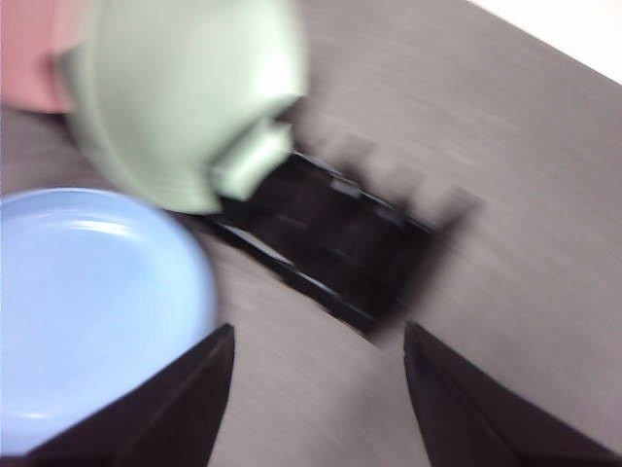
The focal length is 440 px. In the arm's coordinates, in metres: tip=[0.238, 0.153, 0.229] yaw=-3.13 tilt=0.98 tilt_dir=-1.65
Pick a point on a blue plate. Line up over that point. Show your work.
Blue plate: pixel (109, 296)
Where the gripper would land: (274, 451)
Error right in the image ≈ -0.126 m
Error up in the image ≈ 0.094 m
Image right, in the arm's axes = (cos(yaw), sin(yaw)) = (cos(-3.13), sin(-3.13)) = (-1.000, -0.012)
Image up, in the arm's axes = (-sin(yaw), cos(yaw)) = (0.012, -1.000)
Move = error right × image right + error up × image up = -0.126 × (-1.000, -0.012) + 0.094 × (0.012, -1.000) = (0.127, -0.092) m
New position = tip + move = (0.238, 0.153) + (0.127, -0.092) = (0.365, 0.061) m
Length of the move = √(0.127² + (-0.092)²) = 0.157 m
Lined up before the move (within 0.02 m)? 0.157 ≥ 0.02, so no
